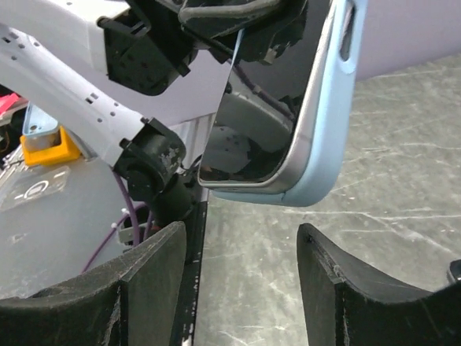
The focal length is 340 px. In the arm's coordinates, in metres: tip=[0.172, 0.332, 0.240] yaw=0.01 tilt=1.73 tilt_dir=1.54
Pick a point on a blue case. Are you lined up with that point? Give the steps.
Blue case: at (314, 185)
Going straight down, the gripper lands at: (241, 229)
Error right in the picture ≈ 0.036 m
Error up in the picture ≈ -0.023 m, after correcting for the viewing angle (in raw pixels, the point is above the landing spot)
Picture right, in the arm's axes = (cos(yaw), sin(yaw)) = (cos(0.01), sin(0.01)) = (1.000, 0.010)
Picture up, in the arm's axes = (-sin(yaw), cos(yaw)) = (-0.010, 1.000)
Move = error right * picture right + error up * picture up = 0.036 * (1.000, 0.010) + (-0.023) * (-0.010, 1.000) = (0.036, -0.023) m
Target = tip + move = (0.172, 0.332) + (0.036, -0.023) = (0.208, 0.309) m
Length of the move = sqrt(0.036^2 + (-0.023)^2) = 0.043 m
Lined up (within 0.02 m)? 0.043 >= 0.02, so no
